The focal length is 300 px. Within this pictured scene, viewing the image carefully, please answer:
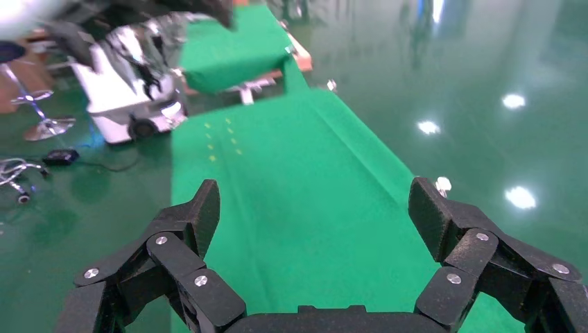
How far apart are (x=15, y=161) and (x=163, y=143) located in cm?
75.2

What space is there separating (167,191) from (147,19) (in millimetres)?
1203

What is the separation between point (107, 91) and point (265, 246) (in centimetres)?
142.2

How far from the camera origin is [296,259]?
1.801 feet

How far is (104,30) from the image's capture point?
9.66 inches

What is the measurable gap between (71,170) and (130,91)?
509 millimetres

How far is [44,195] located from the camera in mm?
1431

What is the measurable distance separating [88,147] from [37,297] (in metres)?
0.910

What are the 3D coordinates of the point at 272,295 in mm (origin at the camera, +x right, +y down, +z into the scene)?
(-39, 210, 504)

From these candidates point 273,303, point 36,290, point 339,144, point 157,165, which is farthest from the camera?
point 157,165

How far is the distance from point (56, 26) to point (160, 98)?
154.5cm

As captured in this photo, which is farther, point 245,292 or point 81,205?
point 81,205

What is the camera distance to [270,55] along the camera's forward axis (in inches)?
48.16

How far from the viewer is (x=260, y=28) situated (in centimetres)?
140.3

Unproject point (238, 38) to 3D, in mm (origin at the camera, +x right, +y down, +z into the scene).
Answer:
(-254, -584, 1340)

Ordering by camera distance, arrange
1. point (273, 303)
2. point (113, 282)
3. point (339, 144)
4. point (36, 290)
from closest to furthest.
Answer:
point (113, 282)
point (273, 303)
point (339, 144)
point (36, 290)

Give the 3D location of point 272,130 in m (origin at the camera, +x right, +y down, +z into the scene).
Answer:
(-0.065, -0.110, 0.852)

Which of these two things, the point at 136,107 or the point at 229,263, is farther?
the point at 136,107

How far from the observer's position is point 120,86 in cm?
154.1

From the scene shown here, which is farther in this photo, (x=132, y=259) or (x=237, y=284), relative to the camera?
(x=237, y=284)

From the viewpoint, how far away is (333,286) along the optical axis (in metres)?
0.504

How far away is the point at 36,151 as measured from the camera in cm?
172.1

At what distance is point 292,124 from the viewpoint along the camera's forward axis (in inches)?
33.89
